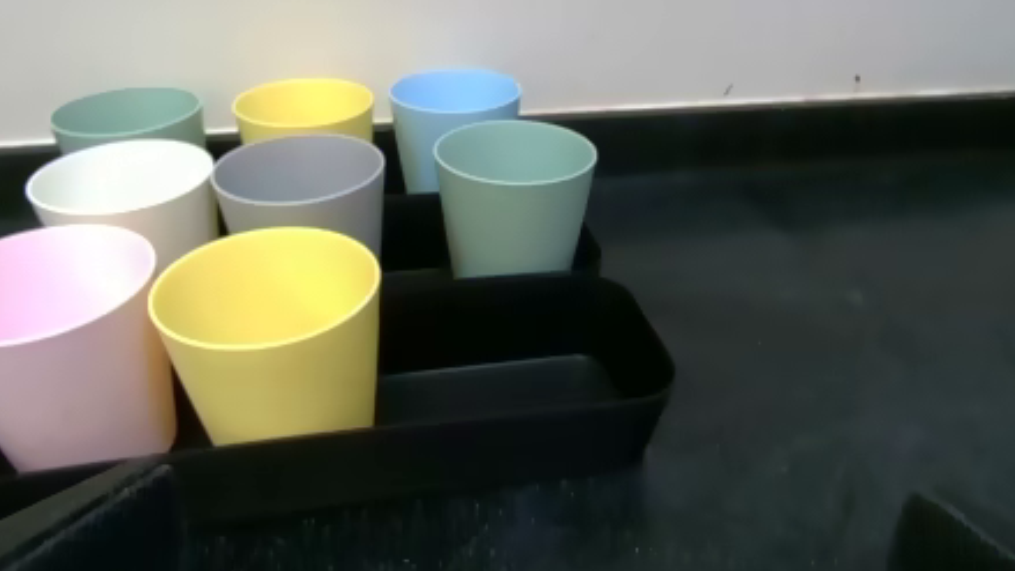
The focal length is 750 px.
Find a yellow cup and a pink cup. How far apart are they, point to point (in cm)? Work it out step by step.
Yellow cup: pixel (264, 306), depth ≈ 29.5 cm
Pink cup: pixel (28, 313), depth ≈ 27.6 cm
Difference in the image plane ≈ 8.2 cm
Depth difference = 29.5 − 27.6 = 1.9 cm
Straight-line distance = √(difference in the image plane² + depth difference²) = √(8.2² + 1.9²) = 8.4 cm
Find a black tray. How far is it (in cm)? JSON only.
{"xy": [525, 366], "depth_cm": 35.4}
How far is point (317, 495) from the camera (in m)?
0.28
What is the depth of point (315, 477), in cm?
27.0
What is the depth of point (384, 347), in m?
0.34
